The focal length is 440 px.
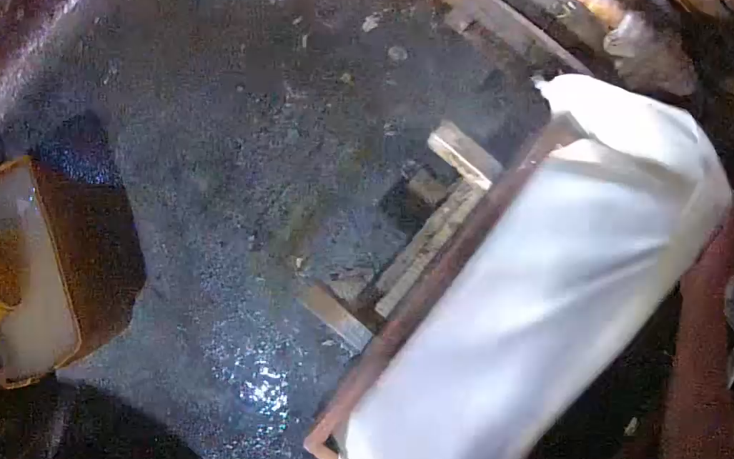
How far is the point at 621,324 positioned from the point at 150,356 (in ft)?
3.850

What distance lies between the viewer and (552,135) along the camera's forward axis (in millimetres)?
564

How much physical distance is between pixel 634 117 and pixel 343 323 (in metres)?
0.551

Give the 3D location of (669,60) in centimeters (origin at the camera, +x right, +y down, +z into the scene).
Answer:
(57.6, -32.9, 65.6)

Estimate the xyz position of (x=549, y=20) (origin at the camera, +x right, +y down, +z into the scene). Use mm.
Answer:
(413, -486, 874)

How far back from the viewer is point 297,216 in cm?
116.9

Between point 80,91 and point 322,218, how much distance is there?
3.088 feet

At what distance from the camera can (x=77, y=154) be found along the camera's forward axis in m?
1.179

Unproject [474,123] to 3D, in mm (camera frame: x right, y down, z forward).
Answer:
(298, -296, 1182)

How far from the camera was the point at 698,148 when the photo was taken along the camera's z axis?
43.3cm

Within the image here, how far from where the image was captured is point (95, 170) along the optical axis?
118.1 cm

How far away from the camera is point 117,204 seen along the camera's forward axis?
1.170 metres

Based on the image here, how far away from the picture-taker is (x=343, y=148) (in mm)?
1178

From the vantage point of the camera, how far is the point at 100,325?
114.4 cm

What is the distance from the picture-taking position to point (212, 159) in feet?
3.878

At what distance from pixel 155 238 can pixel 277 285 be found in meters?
0.384

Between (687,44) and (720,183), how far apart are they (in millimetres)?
414
